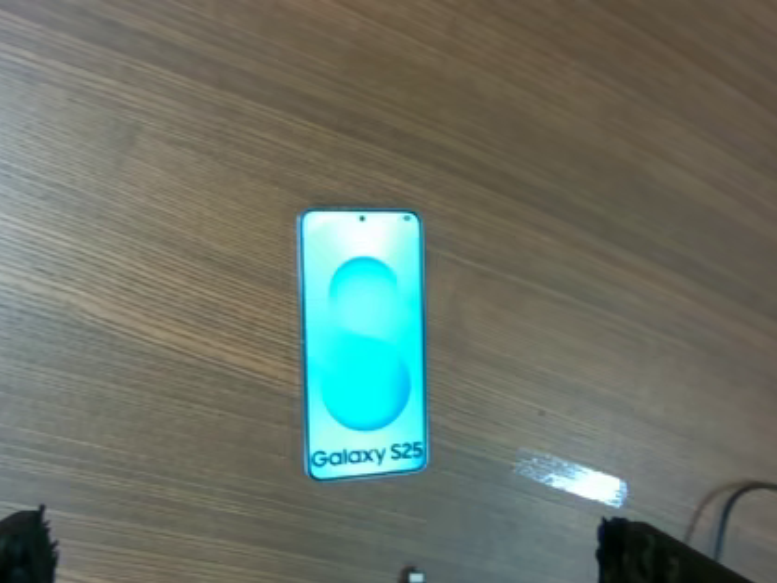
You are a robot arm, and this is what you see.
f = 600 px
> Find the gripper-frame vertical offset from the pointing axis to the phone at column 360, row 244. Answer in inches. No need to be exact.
1 down
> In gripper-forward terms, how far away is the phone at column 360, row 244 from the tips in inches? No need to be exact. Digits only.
10
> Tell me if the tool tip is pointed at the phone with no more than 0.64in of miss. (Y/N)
N
